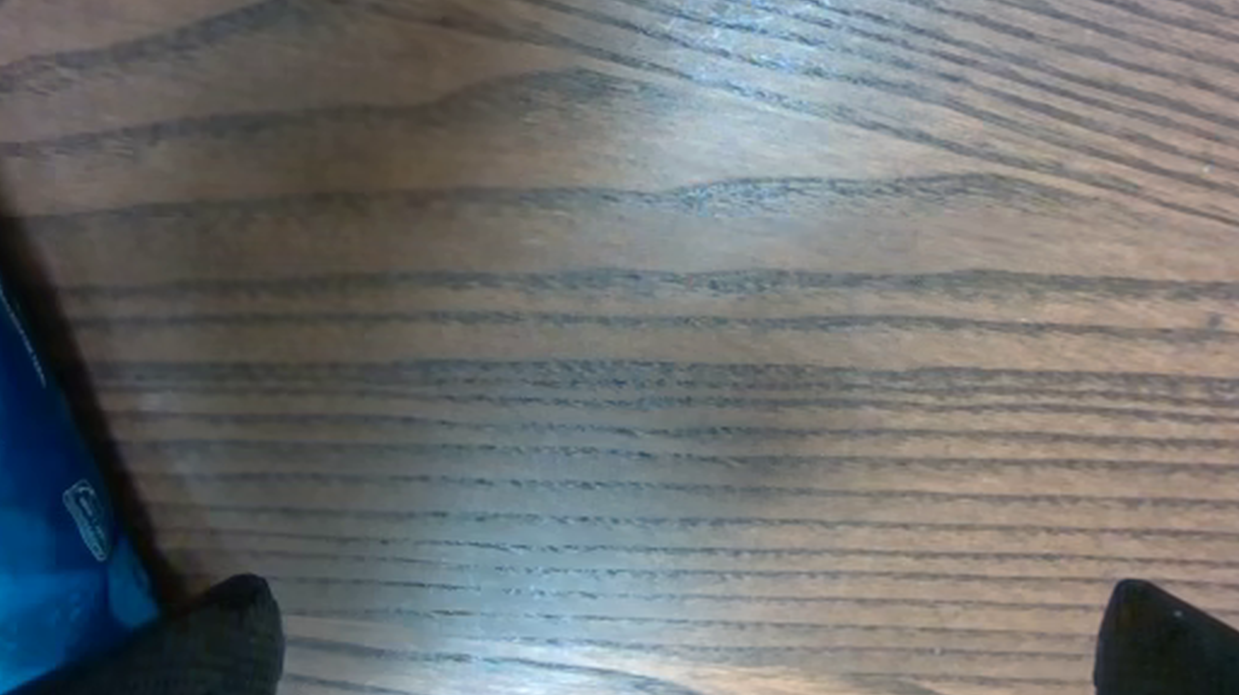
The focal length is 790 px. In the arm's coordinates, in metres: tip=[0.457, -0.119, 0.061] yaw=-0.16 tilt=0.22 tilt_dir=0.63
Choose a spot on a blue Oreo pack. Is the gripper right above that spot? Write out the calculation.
Blue Oreo pack: at (27, 594)
Going straight down, the gripper lands at: (622, 414)
Error right in the picture ≈ -0.098 m
Error up in the picture ≈ -0.017 m
Picture right, in the arm's axes = (cos(yaw), sin(yaw)) = (cos(-0.16), sin(-0.16)) = (0.987, -0.159)
Picture up, in the arm's axes = (-sin(yaw), cos(yaw)) = (0.159, 0.987)
Move = error right * picture right + error up * picture up = -0.098 * (0.987, -0.159) + (-0.017) * (0.159, 0.987) = (-0.099, -0.001) m
Goal = tip + move = (0.457, -0.119) + (-0.099, -0.001) = (0.358, -0.120) m
Length of the move = sqrt((-0.099)^2 + (-0.001)^2) = 0.099 m
Lined up (within 0.02 m)? 0.099 >= 0.02, so no
